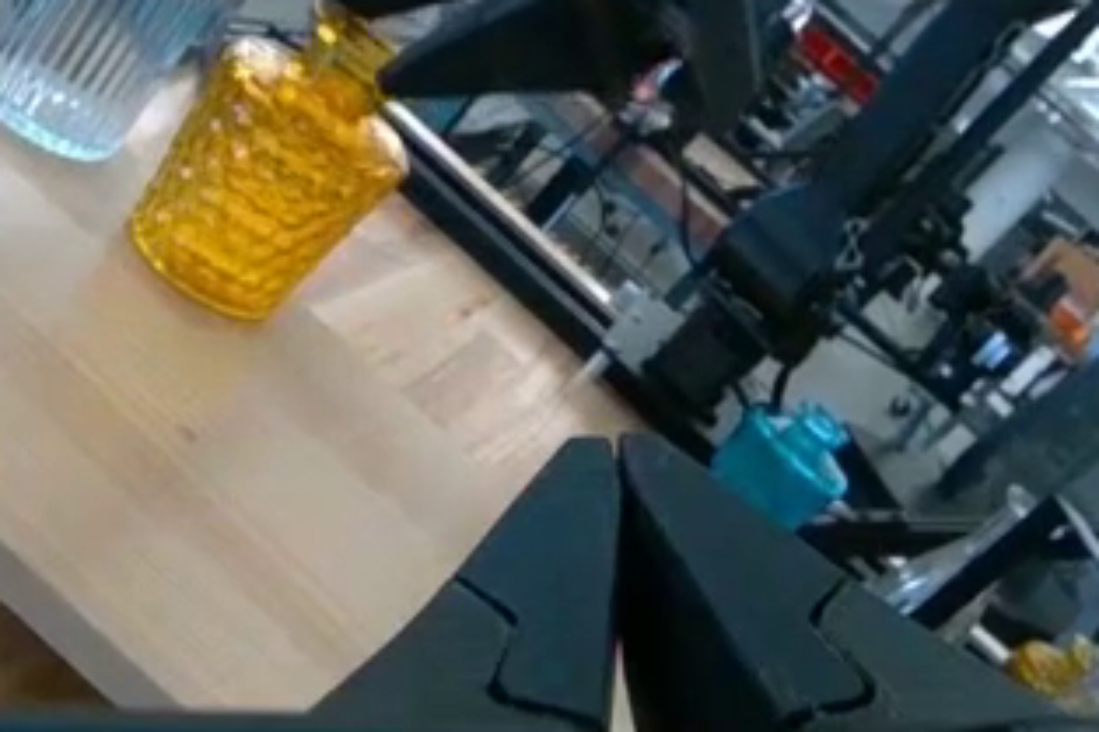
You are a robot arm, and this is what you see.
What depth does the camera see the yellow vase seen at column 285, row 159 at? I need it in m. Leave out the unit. 0.364
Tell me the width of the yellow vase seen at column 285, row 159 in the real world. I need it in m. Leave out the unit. 0.064
